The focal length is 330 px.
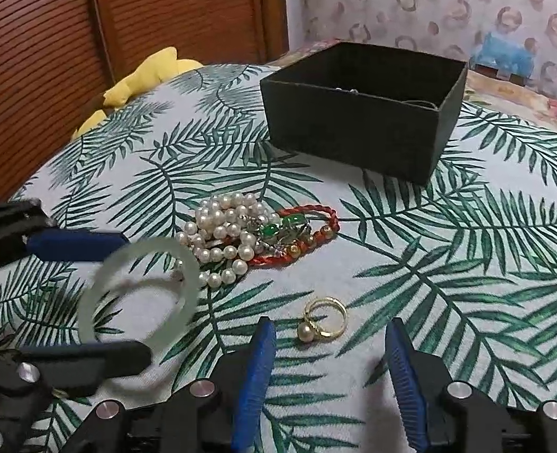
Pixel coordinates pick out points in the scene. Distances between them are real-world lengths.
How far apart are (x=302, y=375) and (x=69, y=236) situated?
0.136 metres

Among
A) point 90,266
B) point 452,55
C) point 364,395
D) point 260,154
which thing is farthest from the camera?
point 452,55

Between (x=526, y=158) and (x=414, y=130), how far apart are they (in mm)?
127

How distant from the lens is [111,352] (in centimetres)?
10.0

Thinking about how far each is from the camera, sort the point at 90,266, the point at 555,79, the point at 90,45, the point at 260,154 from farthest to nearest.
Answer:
the point at 555,79 → the point at 90,45 → the point at 260,154 → the point at 90,266

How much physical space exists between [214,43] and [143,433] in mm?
1308

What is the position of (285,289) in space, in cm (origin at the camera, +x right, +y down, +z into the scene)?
(0.3, 3.1, 16.2)

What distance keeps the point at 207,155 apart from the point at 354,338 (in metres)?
0.194

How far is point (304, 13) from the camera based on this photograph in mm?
2019

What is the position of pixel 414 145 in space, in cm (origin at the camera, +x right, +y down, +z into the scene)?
(8.1, -5.0, 18.1)

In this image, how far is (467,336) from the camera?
0.124 m

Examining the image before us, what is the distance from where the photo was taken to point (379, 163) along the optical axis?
207 millimetres

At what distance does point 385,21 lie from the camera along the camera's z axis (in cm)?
173.2

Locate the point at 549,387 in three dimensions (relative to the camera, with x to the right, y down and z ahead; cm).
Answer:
(11.9, 7.2, 9.4)

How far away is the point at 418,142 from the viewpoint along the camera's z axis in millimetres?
177

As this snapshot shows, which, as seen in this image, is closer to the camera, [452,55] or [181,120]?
[181,120]

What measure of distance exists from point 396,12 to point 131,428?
2.243 meters

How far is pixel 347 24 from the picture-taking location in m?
1.893

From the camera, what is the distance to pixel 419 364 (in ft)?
0.274

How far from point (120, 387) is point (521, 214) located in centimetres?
25.5

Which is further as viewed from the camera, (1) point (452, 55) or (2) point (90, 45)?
(1) point (452, 55)

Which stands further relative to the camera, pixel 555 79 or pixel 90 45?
pixel 555 79

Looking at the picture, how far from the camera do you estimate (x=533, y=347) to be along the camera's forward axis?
0.110 m
